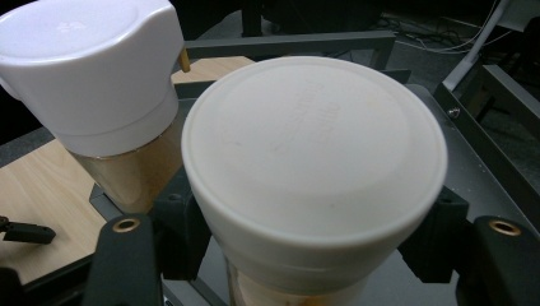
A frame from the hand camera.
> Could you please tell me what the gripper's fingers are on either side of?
The gripper's fingers are on either side of a container with a round, off-white lid.
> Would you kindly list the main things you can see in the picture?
Two containers with whitish lids, black gripper fingers, a dark metal frame, a light wooden surface and some cables.
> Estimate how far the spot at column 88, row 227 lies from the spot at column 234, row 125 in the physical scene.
A string stretched from the spot at column 234, row 125 to the spot at column 88, row 227 would measure 0.328 m.
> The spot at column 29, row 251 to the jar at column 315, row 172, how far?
The distance separating the spot at column 29, row 251 and the jar at column 315, row 172 is roughly 0.370 m.
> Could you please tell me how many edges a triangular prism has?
A triangular prism has nine edges.
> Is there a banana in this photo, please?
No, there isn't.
